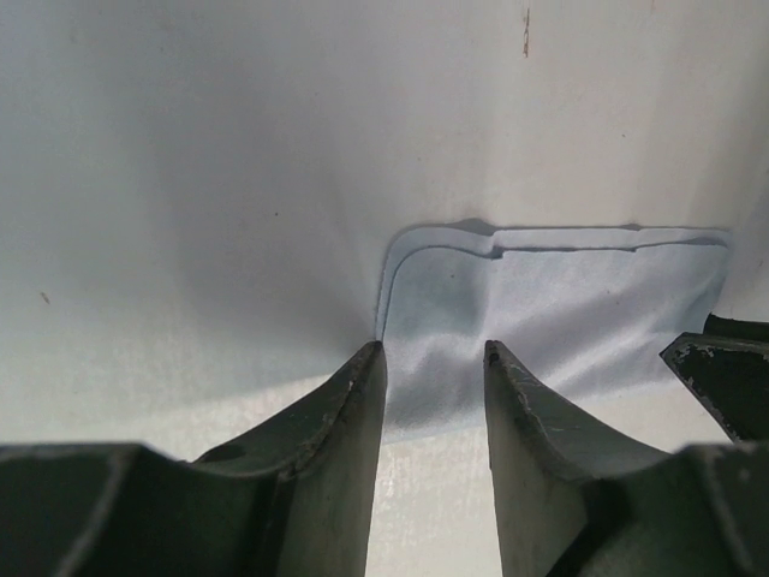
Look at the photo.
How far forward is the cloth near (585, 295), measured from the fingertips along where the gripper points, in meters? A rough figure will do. ~0.03 meters
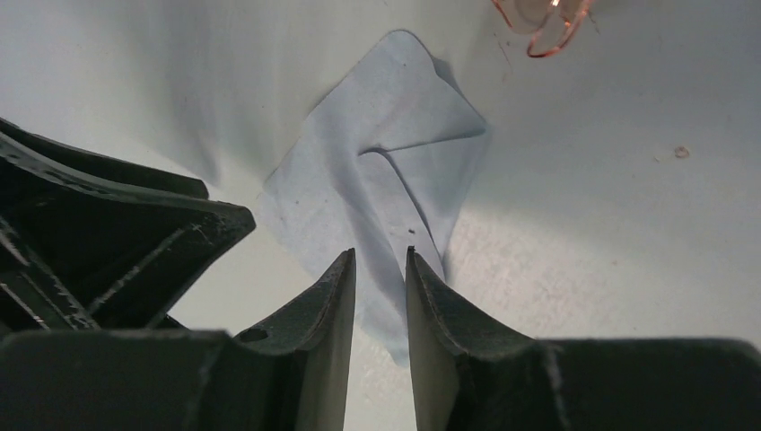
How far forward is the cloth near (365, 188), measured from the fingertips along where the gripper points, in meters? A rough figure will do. ~0.05 meters
